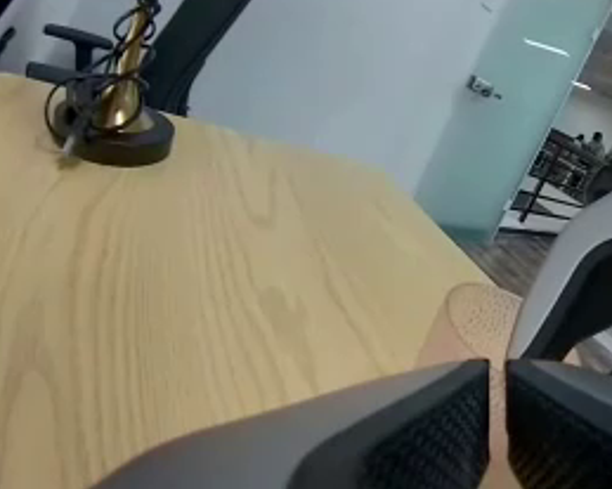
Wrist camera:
(1) Camera-to-spot at pixel (495, 48) range in feet?
Solution: 5.1 feet
(2) Who's farther from the camera here, the spot at pixel (525, 24) or the spot at pixel (369, 308)?
Solution: The spot at pixel (525, 24)
(3) Which of the spot at pixel (544, 206) and the spot at pixel (346, 34) is at the greater distance from the camera?
Solution: The spot at pixel (544, 206)
